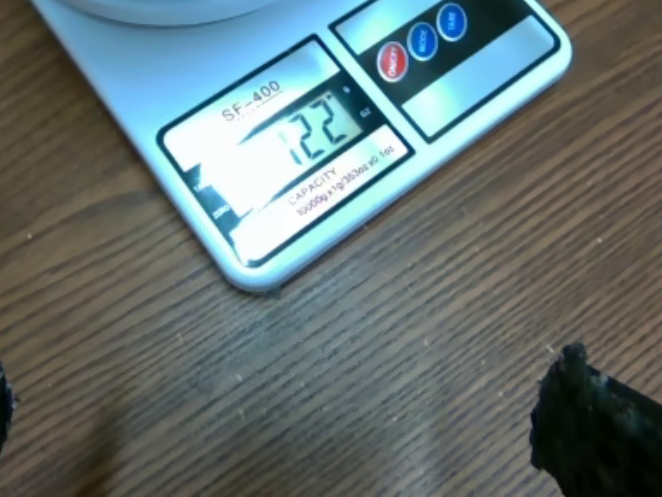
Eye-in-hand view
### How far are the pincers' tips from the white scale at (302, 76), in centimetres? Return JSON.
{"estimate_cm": 12.1}

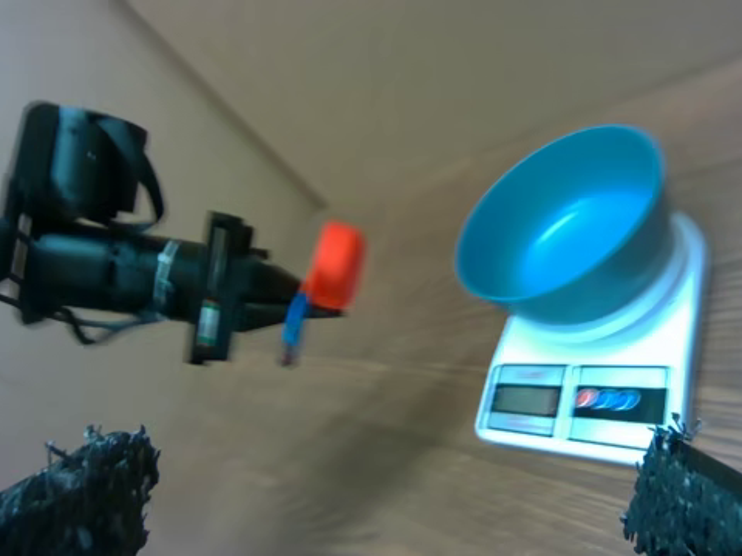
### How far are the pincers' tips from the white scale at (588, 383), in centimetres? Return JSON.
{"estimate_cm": 29.2}

